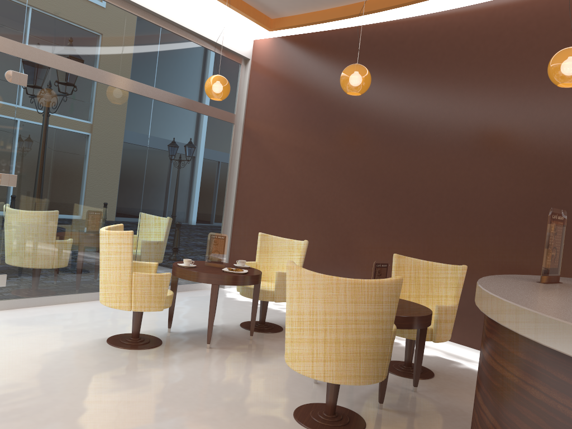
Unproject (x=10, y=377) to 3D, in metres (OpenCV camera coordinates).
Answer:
(-1.85, 1.10, 3.33)

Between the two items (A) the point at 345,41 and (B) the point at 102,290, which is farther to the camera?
(A) the point at 345,41

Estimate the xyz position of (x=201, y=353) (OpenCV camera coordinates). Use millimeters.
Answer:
(-737, 1208, 4313)

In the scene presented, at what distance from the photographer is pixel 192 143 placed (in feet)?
22.4

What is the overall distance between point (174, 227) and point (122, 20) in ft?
8.62

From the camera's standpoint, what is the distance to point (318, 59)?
6.81 metres

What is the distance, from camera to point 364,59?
637 cm

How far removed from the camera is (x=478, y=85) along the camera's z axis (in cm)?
535

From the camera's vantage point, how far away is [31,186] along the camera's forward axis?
506cm

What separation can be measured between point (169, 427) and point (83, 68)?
407 centimetres

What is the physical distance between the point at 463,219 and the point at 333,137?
209cm

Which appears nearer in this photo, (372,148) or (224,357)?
(224,357)

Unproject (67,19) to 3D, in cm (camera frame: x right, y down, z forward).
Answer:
(-229, -205, 519)

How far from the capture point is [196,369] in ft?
12.8

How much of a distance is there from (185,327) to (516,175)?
3.69 meters

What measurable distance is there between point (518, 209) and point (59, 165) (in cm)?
476

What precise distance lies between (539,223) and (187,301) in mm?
4156

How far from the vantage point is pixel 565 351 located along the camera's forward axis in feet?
5.03

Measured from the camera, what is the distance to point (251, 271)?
4.86 metres

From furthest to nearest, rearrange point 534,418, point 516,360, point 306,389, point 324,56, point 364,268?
point 324,56 > point 364,268 > point 306,389 > point 516,360 > point 534,418

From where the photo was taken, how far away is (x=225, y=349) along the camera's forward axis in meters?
4.49

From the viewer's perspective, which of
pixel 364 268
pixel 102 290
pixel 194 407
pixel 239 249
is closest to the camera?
pixel 194 407
